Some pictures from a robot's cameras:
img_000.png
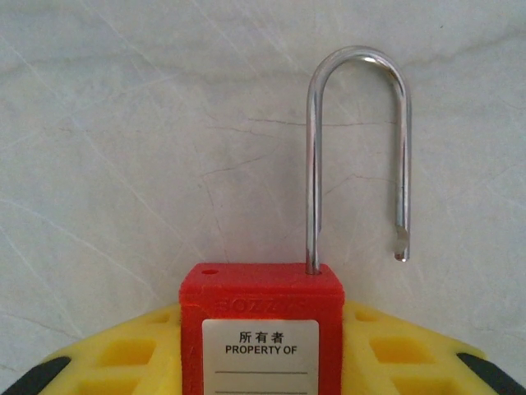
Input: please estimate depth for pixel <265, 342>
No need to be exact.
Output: 0.07 m
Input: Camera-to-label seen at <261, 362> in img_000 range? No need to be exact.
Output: 0.07 m
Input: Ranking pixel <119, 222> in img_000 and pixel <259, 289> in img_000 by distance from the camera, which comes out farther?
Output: Pixel <119, 222> in img_000
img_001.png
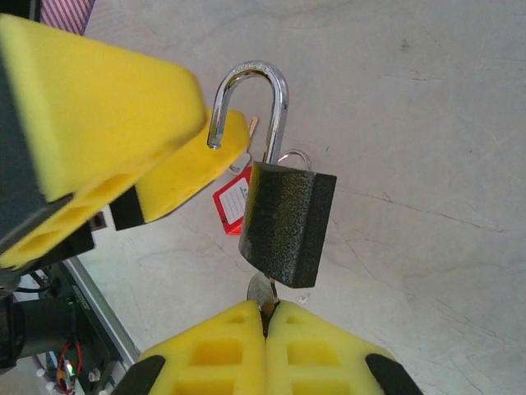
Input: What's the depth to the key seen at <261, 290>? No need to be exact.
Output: 0.09 m
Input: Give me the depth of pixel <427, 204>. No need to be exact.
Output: 0.20 m
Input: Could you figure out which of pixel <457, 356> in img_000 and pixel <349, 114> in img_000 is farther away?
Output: Pixel <349, 114> in img_000
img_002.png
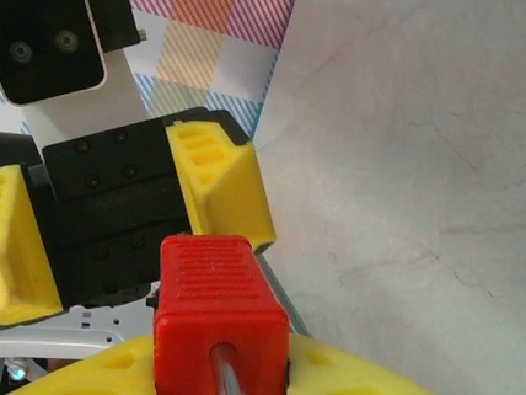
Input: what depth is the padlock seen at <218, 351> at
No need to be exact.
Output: 0.07 m
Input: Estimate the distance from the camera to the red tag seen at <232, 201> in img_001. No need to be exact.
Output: 0.26 m
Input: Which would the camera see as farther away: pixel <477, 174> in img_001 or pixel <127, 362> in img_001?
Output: Pixel <127, 362> in img_001
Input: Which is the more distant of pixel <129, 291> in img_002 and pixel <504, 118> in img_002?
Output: Pixel <504, 118> in img_002
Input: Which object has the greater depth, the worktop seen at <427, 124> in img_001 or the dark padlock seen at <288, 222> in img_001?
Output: The worktop
